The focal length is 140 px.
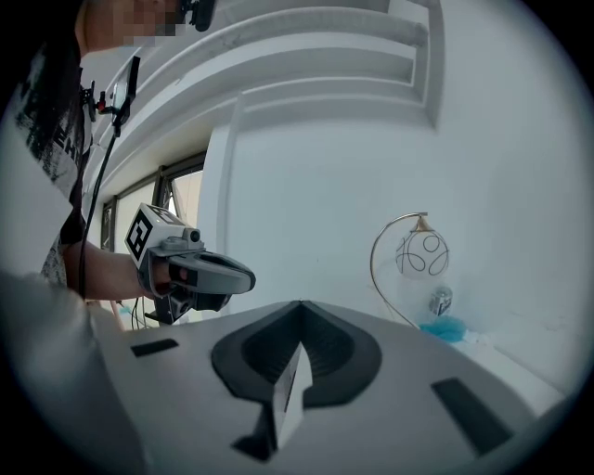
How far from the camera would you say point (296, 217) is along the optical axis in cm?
46.5

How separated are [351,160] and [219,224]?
0.533 meters

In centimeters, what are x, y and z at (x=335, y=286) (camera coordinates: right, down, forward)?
(11.8, 16.5, 43.4)

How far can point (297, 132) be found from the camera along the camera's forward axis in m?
0.478

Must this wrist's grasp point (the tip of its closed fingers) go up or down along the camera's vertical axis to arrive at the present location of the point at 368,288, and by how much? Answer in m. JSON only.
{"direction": "down", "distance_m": 0.122}

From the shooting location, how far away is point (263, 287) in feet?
1.557

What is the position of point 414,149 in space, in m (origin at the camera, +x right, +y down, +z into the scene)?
(0.449, -0.336, 0.404)

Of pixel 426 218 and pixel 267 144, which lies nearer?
pixel 426 218

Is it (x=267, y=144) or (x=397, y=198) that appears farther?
(x=267, y=144)

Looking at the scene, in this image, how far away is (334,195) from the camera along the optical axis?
0.447 meters

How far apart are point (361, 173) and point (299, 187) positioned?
222mm

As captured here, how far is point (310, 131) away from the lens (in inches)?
18.53

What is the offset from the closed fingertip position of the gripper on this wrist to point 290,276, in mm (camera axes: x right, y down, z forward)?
(-25, 86, 354)

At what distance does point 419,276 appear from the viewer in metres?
0.387

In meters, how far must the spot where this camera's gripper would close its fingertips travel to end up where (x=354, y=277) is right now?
0.378

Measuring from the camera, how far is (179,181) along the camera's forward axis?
104.0 cm

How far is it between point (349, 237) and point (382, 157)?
12.68 inches

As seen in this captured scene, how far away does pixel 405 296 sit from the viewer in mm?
392

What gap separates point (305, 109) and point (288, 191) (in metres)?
0.396

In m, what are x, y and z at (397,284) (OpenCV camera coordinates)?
(0.330, 0.163, 0.400)

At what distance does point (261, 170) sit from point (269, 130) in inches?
7.57

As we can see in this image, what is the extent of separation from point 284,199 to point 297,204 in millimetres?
49

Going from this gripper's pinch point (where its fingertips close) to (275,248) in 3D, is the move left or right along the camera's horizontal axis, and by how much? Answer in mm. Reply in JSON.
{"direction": "left", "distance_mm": 76}

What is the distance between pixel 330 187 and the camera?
0.450 meters
